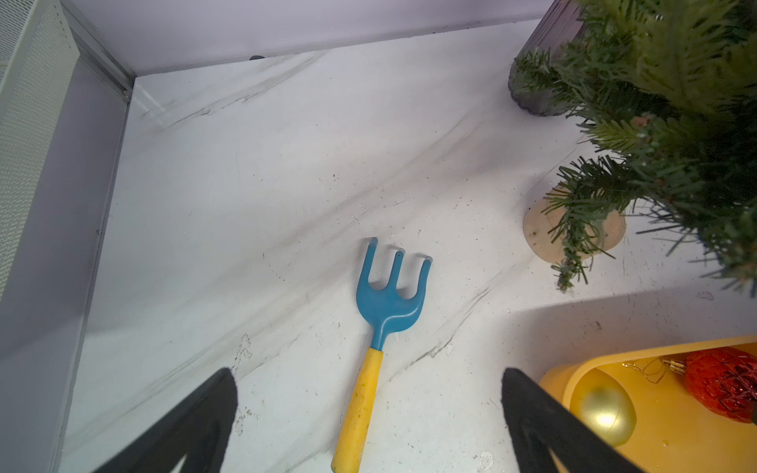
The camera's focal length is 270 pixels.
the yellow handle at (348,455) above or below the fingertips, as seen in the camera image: below
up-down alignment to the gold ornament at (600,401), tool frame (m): 0.128 down
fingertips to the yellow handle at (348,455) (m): 0.192
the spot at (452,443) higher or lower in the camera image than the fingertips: lower
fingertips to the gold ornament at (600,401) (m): 0.241
